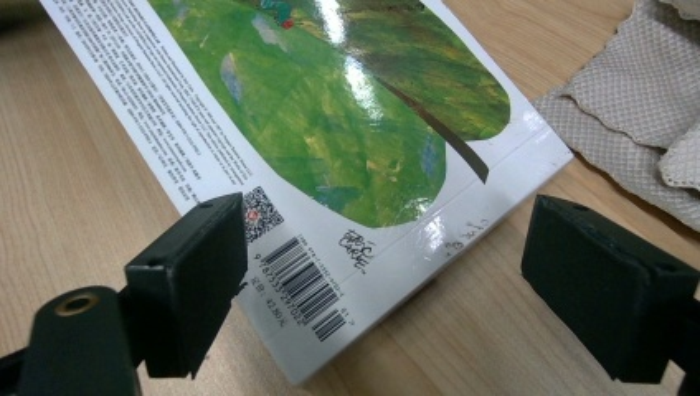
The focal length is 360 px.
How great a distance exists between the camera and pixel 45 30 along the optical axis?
0.208 meters

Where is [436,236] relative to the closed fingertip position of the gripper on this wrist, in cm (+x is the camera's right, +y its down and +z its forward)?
(2.1, 0.7, 0.9)

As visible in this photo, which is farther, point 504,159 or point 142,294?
point 504,159

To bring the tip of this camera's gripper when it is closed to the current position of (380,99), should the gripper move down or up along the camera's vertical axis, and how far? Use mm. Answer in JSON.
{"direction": "up", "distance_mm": 43}

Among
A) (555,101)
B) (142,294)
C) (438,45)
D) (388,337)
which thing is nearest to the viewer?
(142,294)

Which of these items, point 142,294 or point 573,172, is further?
point 573,172

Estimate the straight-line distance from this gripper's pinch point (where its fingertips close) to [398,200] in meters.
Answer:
0.017

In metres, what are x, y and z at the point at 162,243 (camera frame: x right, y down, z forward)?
(-0.036, 0.009, 0.068)

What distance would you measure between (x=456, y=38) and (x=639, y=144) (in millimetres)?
92

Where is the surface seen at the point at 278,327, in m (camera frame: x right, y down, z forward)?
(-0.021, 0.039, 0.107)

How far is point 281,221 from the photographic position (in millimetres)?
116

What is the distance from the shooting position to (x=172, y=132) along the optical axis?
119 millimetres

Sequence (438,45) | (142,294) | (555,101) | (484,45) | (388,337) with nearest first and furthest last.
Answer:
(142,294) → (388,337) → (438,45) → (555,101) → (484,45)

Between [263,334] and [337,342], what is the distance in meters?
0.022

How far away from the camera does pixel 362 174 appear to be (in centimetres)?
12.5

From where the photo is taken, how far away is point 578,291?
0.069m

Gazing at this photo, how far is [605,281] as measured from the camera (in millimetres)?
62

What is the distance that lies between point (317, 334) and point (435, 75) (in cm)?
10.6

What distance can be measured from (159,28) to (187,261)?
10.6 centimetres

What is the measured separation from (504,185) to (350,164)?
56 mm

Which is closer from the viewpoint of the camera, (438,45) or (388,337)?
(388,337)

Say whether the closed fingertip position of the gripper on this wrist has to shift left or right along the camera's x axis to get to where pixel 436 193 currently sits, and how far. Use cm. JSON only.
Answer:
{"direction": "right", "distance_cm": 2.2}

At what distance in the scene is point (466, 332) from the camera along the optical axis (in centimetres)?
12.1

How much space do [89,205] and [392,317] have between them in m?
0.132

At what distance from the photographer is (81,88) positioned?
18.4cm

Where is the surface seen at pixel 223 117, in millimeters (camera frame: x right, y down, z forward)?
(-43, -27, 123)

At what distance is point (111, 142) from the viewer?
16.5cm
